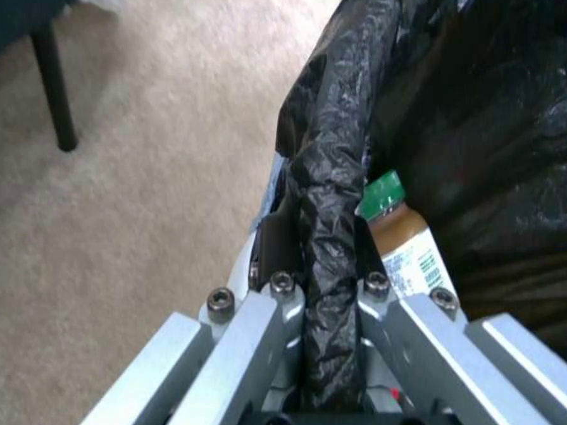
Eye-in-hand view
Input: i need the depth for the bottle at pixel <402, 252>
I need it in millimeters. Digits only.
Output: 220
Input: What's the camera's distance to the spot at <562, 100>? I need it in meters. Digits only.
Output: 0.180
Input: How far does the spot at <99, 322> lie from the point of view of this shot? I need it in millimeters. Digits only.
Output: 402
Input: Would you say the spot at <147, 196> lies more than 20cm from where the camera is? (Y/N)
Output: Y.
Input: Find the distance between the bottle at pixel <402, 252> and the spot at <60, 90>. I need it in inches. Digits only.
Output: 17.0
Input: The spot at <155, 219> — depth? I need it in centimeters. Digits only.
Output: 47.9
